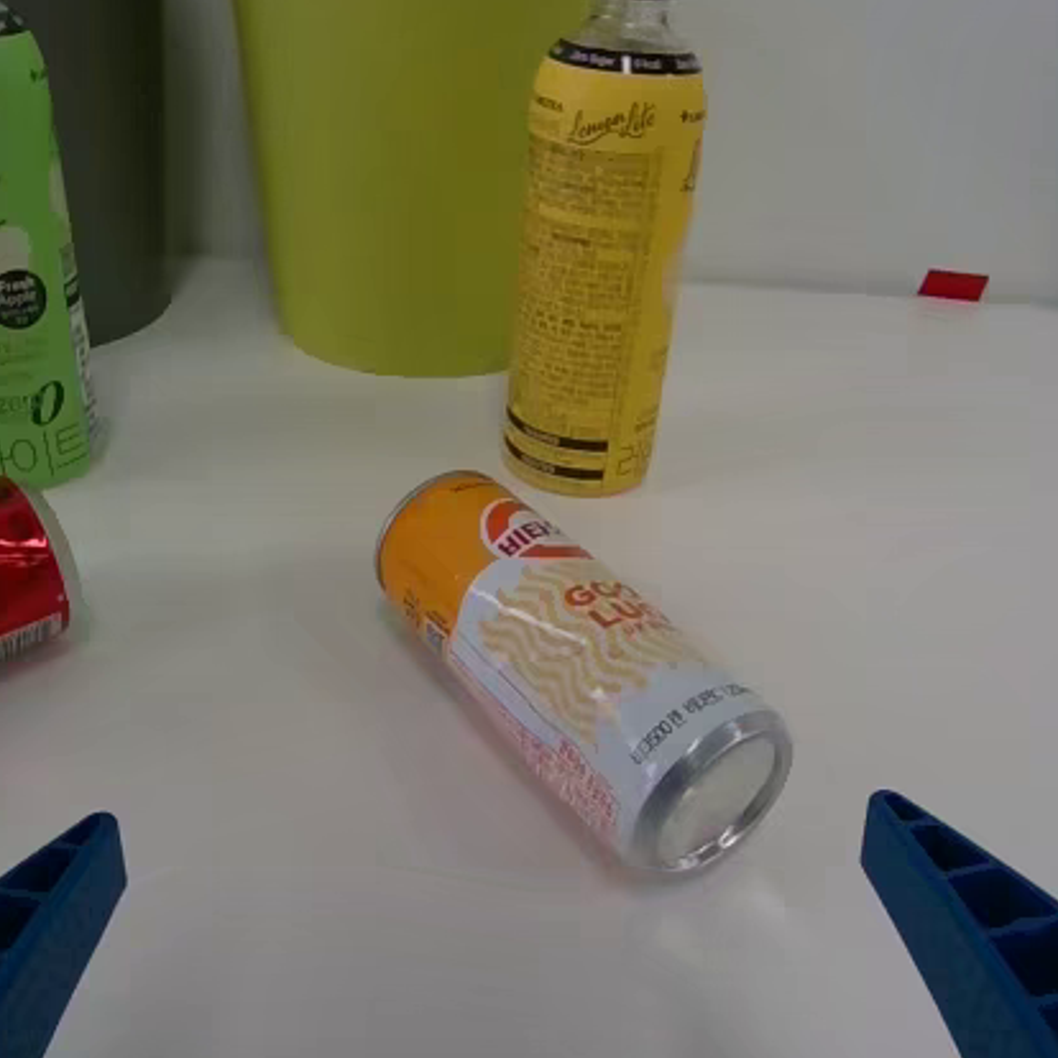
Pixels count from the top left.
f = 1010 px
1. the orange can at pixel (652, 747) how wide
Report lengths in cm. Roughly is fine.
Best guess: 5 cm.
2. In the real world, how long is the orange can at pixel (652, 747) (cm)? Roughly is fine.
My estimate is 14 cm.
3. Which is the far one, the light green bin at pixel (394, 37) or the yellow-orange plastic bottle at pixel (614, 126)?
The farther one is the light green bin.
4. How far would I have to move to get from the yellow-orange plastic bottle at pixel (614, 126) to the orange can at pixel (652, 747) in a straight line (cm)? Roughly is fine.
It's about 21 cm.
